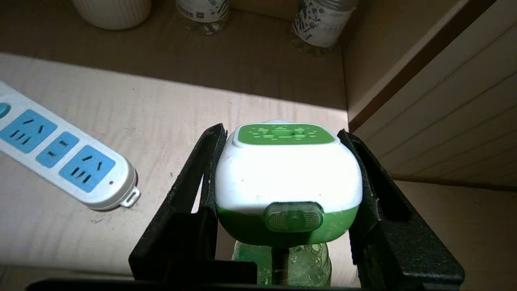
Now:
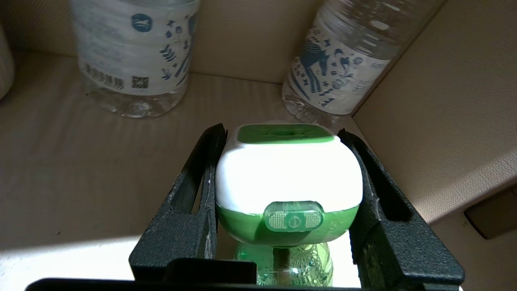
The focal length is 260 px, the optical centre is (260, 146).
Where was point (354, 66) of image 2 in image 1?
[320, 14]
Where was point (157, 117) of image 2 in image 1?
[210, 35]
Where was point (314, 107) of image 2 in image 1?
[302, 40]
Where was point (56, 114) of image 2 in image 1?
[165, 28]
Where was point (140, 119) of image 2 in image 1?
[201, 35]
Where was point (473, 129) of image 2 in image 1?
[377, 61]
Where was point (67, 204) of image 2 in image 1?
[166, 66]
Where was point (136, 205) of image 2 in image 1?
[191, 72]
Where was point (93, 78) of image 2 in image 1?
[181, 11]
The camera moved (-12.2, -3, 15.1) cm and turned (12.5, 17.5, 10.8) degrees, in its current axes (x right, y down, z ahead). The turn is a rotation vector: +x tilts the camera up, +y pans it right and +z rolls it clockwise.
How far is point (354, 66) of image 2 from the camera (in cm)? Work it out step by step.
In image 1: (320, 14)
Lens distortion: small
With the camera's turn undone = (320, 14) rotated by (-12.5, -17.5, -10.8) degrees = (220, 79)
Shift in x = 220 − 354 = -134 px
Pixels from centre = 220 − 260 = -40 px
Depth = (focal length × move right − pixels from centre × move ahead) ÷ shift = (260 × (-12.2) − (-40) × 15.1) ÷ (-134) = (-3172 − (-604)) ÷ (-134) = -2568 ÷ (-134) = 19.2 cm
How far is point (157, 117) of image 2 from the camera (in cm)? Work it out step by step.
In image 1: (210, 35)
Lens distortion: small
With the camera's turn undone = (210, 35) rotated by (-12.5, -17.5, -10.8) degrees = (110, 107)
Shift in x = 110 − 157 = -47 px
Pixels from centre = 110 − 260 = -150 px
Depth = (focal length × move right − pixels from centre × move ahead) ÷ shift = (260 × (-12.2) − (-150) × 15.1) ÷ (-47) = (-3172 − (-2265)) ÷ (-47) = -907 ÷ (-47) = 19.3 cm
